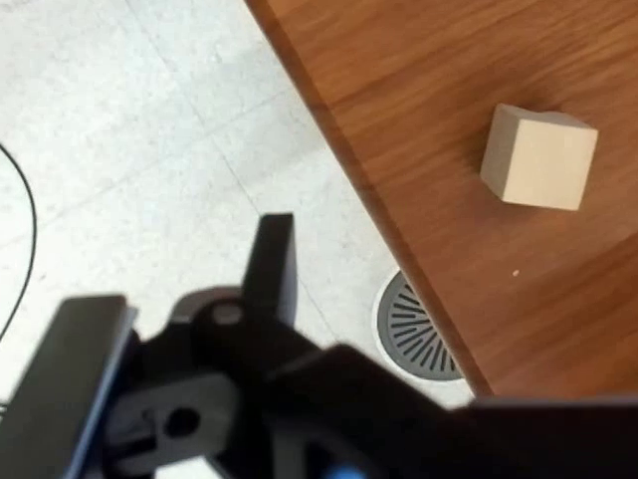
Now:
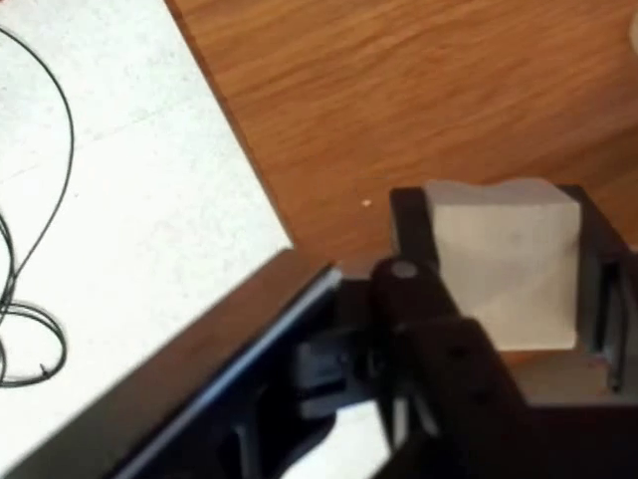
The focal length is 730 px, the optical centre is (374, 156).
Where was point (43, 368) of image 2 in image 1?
hidden
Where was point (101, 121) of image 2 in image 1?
[64, 196]
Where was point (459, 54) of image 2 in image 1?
[597, 118]
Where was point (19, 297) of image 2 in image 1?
out of view
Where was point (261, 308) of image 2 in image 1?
on the gripper
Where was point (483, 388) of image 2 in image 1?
on the gripper
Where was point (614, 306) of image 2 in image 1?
on the gripper
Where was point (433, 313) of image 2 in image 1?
on the gripper
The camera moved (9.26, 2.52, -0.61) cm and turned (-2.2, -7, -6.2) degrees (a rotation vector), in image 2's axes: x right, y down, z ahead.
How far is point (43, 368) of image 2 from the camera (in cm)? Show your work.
Same point in image 1: hidden, so can't triangulate
Estimated depth ≈ 116.5 cm
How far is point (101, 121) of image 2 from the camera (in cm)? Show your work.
Same point in image 1: (64, 196)
Lens distortion: small
Corrected for the turn = (64, 196) rotated by (2.2, 7, 6.2) degrees = (164, 139)
Shift in x = 164 - 101 = 63 px
Pixels from centre = 164 - 374 = -210 px
Depth = (focal length · move right - pixels from centre · move ahead) / shift = (730 · 9.26 - (-210) · (-0.61)) / 63 = (6759.8 - 128.1) / 63 = 6631.7 / 63 = 105.3 cm
